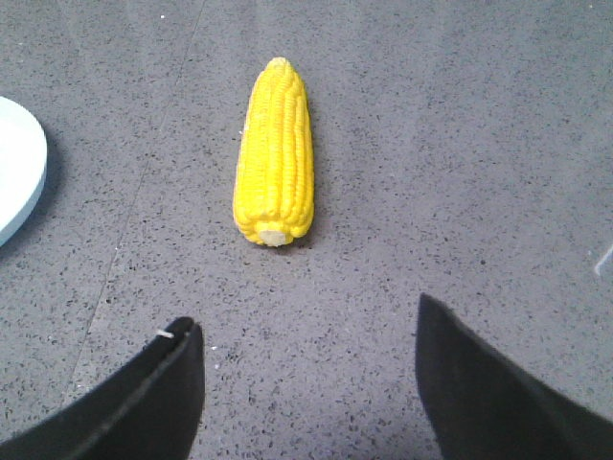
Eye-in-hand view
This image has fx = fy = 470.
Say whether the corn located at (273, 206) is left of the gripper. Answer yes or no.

yes

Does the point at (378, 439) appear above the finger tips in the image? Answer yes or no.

No.

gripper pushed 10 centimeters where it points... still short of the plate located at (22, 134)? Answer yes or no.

yes

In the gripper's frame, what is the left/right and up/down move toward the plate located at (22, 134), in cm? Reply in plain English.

21.0 centimeters to the left and 0.6 centimeters up.

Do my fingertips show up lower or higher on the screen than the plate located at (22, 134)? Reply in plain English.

In the image, the fingertips appear lower than the plate located at (22, 134).

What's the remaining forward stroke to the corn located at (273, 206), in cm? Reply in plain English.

Approximately 16.3 centimeters.

